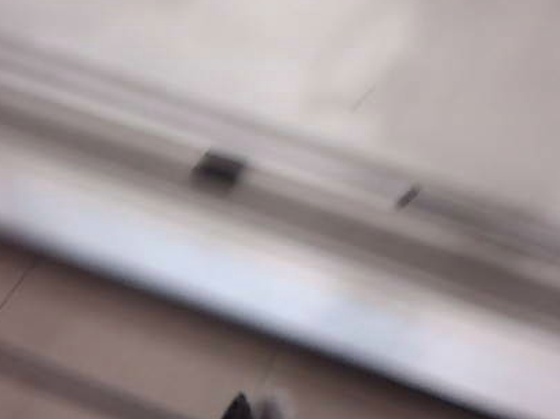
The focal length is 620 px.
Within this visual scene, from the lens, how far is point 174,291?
4.816 ft

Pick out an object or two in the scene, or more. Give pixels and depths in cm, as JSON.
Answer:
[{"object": "small dark block", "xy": [219, 168], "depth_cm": 50.0}]

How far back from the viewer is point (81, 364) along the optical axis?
143.2 cm

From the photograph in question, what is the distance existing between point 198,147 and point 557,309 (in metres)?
0.298

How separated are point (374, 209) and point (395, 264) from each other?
0.048m

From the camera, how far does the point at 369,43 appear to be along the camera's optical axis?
37.6 centimetres

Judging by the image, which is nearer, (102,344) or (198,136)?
(198,136)

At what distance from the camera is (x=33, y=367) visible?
1.422m

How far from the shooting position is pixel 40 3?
18.25 inches

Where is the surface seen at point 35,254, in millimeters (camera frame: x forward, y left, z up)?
(1587, 602, -110)

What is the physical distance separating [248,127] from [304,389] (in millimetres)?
1067

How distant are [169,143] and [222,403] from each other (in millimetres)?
1012

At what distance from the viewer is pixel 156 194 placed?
1.602 feet

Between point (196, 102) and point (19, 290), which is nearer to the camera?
point (196, 102)

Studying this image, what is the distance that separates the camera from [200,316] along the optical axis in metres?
1.518

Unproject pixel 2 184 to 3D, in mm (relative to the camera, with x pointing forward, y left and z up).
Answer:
(1343, 582, 53)

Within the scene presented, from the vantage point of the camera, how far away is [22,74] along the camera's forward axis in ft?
1.734
